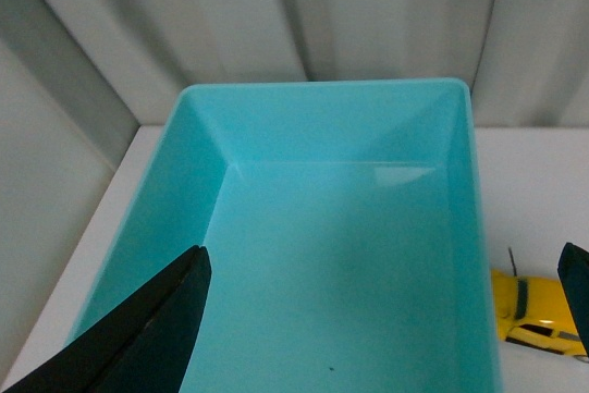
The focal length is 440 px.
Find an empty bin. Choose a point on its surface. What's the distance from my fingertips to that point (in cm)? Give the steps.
Where the fingertips would meet: pixel (376, 249), depth: about 10.2 cm
Empty bin: pixel (469, 173), depth: about 29.7 cm
Ahead = object depth - fingertip depth = 29.7 - 10.2 = 19.5 cm
Right of the fingertips: about 8.1 cm
Down from the fingertips: about -1.0 cm
Straight-line distance = sqrt(ahead^2 + right^2 + down^2) = sqrt(19.5^2 + 8.1^2 + (-1.0)^2) = 21.1 cm
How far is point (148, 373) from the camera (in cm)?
7.4
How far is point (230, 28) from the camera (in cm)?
35.0
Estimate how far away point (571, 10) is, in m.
0.31
